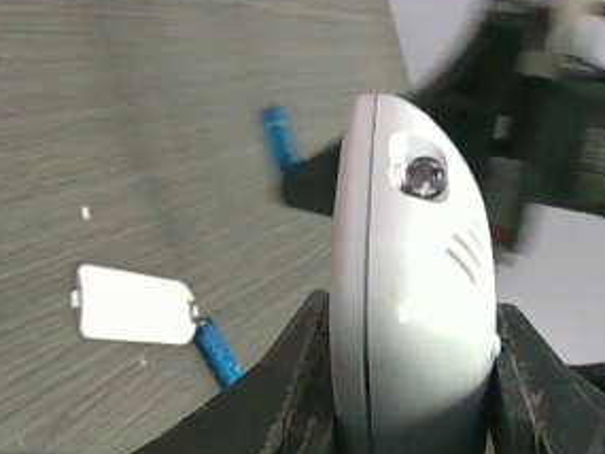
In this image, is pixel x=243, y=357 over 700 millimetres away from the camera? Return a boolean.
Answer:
false
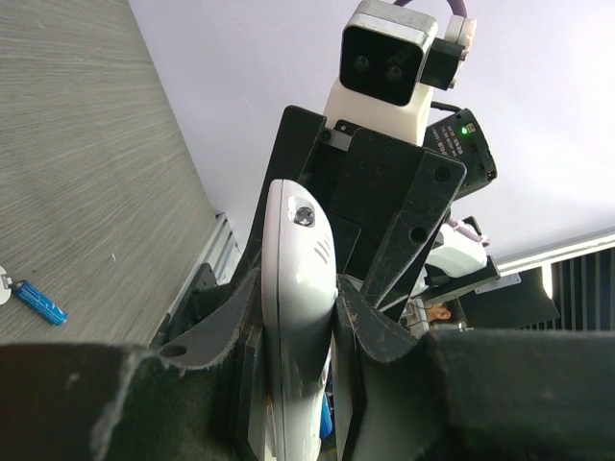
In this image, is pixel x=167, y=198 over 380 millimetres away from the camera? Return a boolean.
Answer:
true
